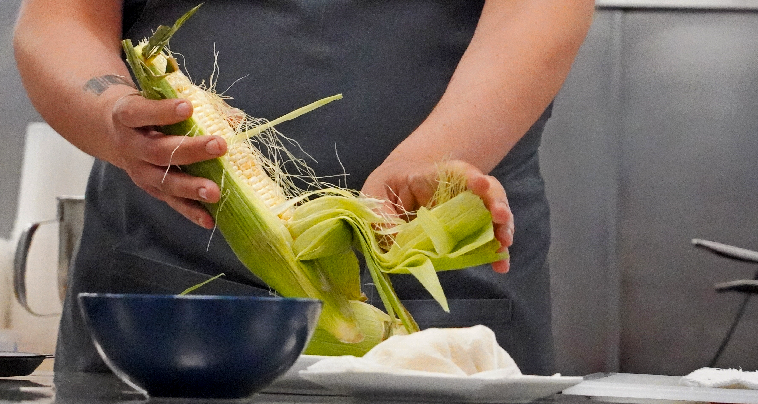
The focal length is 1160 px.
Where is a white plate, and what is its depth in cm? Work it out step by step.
Pixel: (440, 386)
Opposite edges: (301, 377), (579, 381)
Apparent span = √((579 − 301)² + (381 − 377)²) = 278 px
Actual span ≈ 19.3 cm
Depth = focal length × actual span / apparent span = 1160 × 19.3 / 278 = 80.5 cm
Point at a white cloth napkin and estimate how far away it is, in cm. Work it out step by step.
Pixel: (432, 355)
Opposite edges: (308, 368), (506, 352)
Apparent span = √((506 − 308)² + (368 − 352)²) = 199 px
Actual span ≈ 14.2 cm
Depth = focal length × actual span / apparent span = 1160 × 14.2 / 199 = 82.8 cm
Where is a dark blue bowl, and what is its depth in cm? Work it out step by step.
Pixel: (199, 341)
Opposite edges: (92, 339), (306, 341)
Apparent span = √((306 − 92)² + (341 − 339)²) = 214 px
Actual span ≈ 14.7 cm
Depth = focal length × actual span / apparent span = 1160 × 14.7 / 214 = 79.7 cm
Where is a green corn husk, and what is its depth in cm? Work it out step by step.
Pixel: (326, 227)
Opposite edges: (123, 42), (447, 309)
Apparent span = √((447 − 123)² + (309 − 42)²) = 420 px
Actual span ≈ 36.9 cm
Depth = focal length × actual span / apparent span = 1160 × 36.9 / 420 = 101.9 cm
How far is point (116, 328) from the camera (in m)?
0.797
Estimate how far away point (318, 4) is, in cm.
147.1
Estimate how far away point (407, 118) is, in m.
1.469
